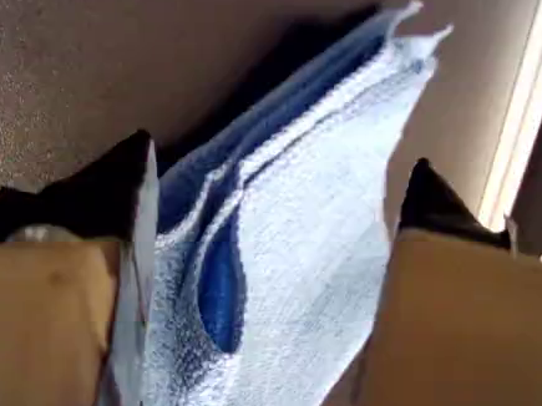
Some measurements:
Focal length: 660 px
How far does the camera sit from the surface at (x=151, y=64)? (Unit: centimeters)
15.6 centimeters
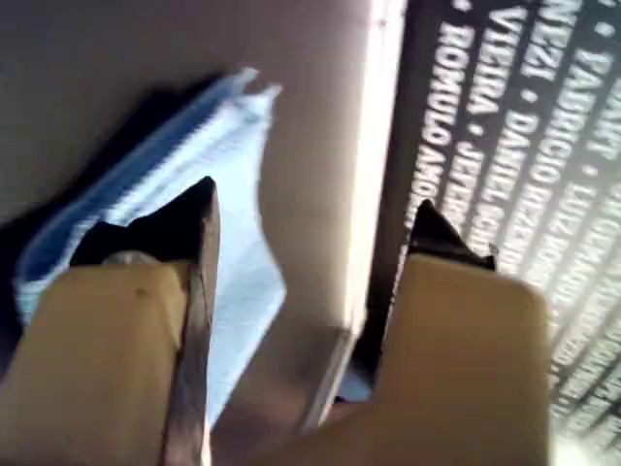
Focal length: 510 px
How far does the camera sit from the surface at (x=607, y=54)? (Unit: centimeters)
47.9 centimeters
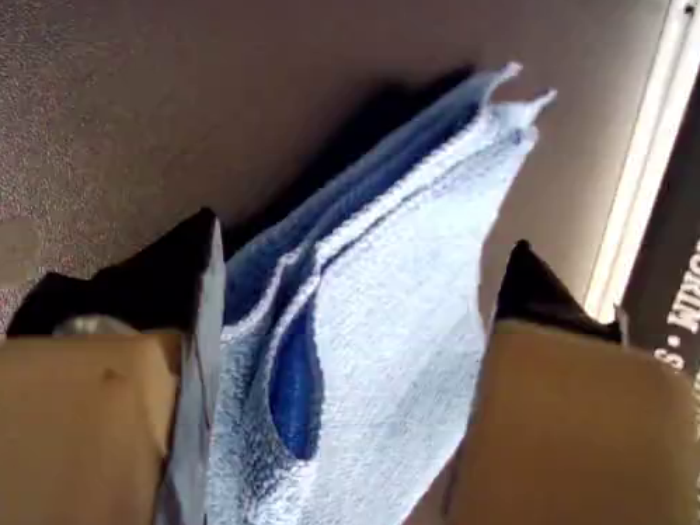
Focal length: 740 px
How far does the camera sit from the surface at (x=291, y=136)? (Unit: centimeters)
17.5 centimeters
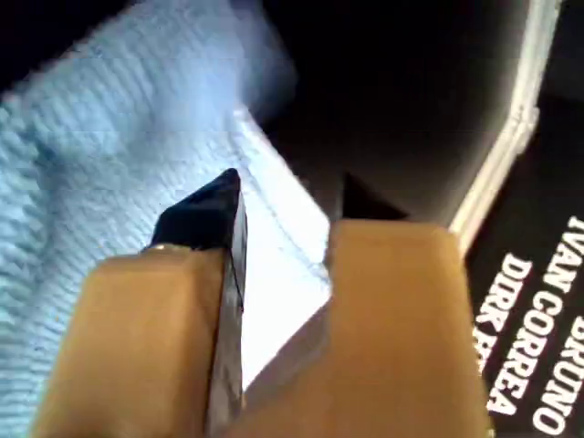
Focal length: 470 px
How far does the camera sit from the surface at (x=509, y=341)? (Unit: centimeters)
70.9 centimeters
